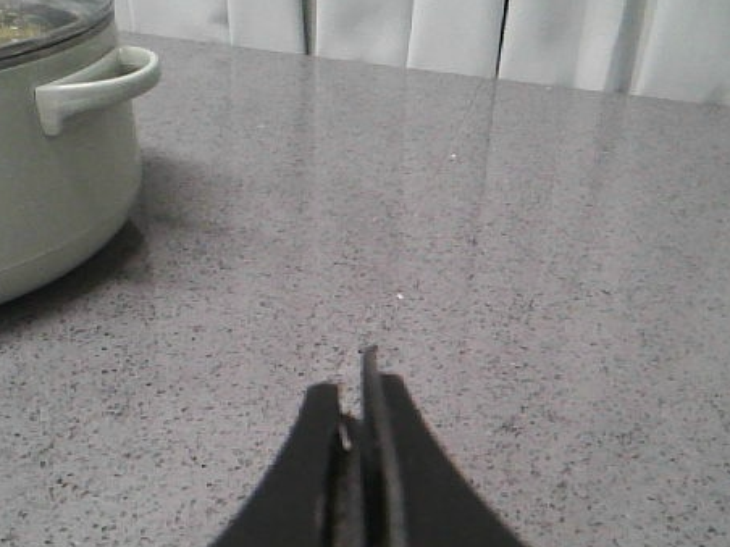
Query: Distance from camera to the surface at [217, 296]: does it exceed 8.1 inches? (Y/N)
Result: Y
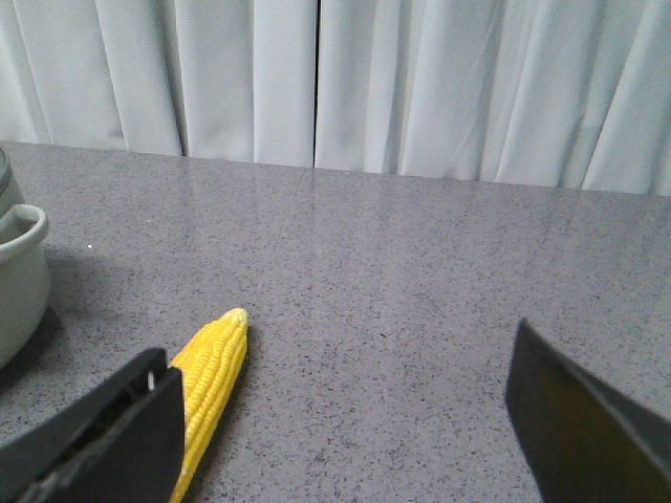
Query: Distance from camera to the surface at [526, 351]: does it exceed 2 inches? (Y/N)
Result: Y
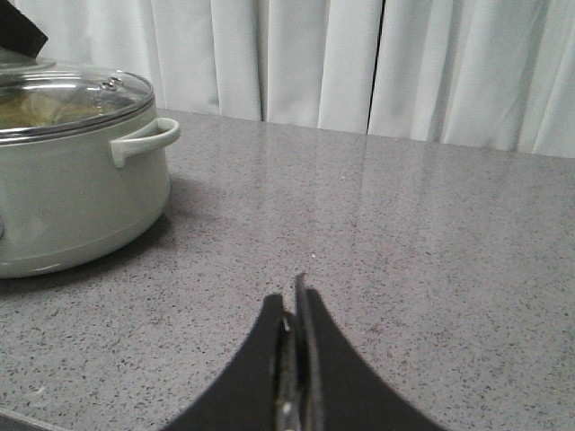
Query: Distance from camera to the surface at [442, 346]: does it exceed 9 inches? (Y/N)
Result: Y
